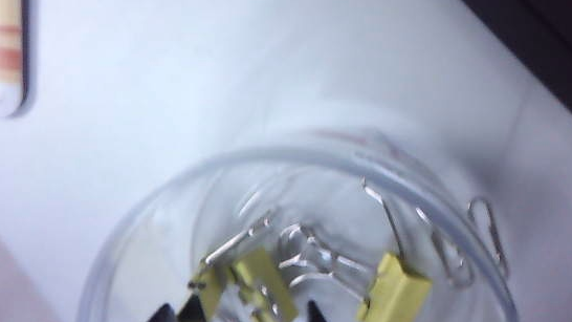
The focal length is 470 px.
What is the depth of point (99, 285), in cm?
18.3
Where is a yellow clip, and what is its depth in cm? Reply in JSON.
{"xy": [399, 292], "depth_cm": 15.0}
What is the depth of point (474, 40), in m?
0.149
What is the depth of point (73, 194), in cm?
18.2
